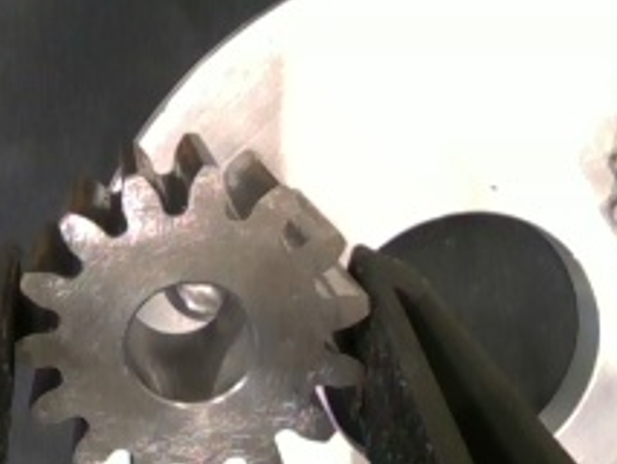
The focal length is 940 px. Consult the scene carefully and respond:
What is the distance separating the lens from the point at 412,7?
16.1 centimetres

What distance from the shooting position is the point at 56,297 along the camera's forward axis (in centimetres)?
10.6

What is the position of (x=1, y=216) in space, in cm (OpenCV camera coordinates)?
(-5.3, -0.3, 15.6)

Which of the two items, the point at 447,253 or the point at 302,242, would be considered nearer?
the point at 302,242

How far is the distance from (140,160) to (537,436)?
0.174 ft

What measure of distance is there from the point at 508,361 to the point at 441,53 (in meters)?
0.058

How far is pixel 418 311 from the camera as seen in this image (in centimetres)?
10.9

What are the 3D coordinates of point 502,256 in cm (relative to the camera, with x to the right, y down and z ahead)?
(3.3, 0.5, 17.9)

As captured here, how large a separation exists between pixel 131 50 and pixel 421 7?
0.154ft

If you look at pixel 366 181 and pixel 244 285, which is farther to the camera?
pixel 366 181

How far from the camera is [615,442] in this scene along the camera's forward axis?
18.7 cm

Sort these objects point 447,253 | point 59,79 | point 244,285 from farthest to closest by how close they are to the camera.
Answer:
point 447,253 > point 59,79 > point 244,285

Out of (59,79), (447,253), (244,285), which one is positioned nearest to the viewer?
(244,285)

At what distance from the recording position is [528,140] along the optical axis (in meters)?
0.171

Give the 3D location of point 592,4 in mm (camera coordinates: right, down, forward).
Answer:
(44, -37, 169)

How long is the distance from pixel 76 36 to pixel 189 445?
0.246ft

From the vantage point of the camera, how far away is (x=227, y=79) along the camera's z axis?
154 mm

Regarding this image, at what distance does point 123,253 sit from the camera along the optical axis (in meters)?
0.106

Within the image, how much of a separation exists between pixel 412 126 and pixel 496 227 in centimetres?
2.7

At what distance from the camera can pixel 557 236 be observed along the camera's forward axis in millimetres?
176

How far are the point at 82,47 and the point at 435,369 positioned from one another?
0.084 meters

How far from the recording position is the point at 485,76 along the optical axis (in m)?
0.166
